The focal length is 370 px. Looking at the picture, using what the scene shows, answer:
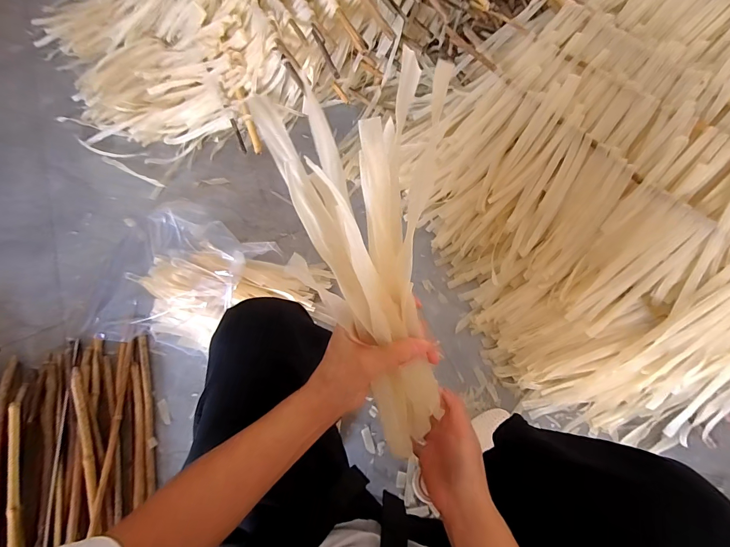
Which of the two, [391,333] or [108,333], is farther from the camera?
[108,333]

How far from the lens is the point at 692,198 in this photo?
72.6cm

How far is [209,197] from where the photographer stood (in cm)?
104.5

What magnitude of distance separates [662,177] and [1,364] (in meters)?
1.392

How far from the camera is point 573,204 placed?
79.0 cm

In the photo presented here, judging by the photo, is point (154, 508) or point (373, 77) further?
point (373, 77)

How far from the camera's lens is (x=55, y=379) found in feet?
2.588

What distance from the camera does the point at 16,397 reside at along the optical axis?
72.6 centimetres

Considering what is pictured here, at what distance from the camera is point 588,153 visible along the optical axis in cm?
78.6

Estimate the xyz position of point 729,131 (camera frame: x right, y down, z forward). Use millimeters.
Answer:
(693, -271, 696)

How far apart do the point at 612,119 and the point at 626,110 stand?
1.20 inches

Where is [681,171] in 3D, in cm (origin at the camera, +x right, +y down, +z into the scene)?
(61.7, -19.9, 71.5)

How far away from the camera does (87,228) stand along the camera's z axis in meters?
0.978

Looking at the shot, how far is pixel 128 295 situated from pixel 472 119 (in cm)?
92.7

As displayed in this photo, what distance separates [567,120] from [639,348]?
0.503 metres

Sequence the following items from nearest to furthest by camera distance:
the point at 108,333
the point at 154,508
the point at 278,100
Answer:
1. the point at 154,508
2. the point at 108,333
3. the point at 278,100

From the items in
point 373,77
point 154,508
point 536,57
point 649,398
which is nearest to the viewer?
point 154,508

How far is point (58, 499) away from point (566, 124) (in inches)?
49.85

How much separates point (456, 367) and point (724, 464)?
526 mm

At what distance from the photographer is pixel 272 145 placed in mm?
263

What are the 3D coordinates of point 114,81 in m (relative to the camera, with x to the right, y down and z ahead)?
(-0.776, -0.595, 1.135)

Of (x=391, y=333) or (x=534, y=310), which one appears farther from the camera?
(x=534, y=310)

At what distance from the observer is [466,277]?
0.890m
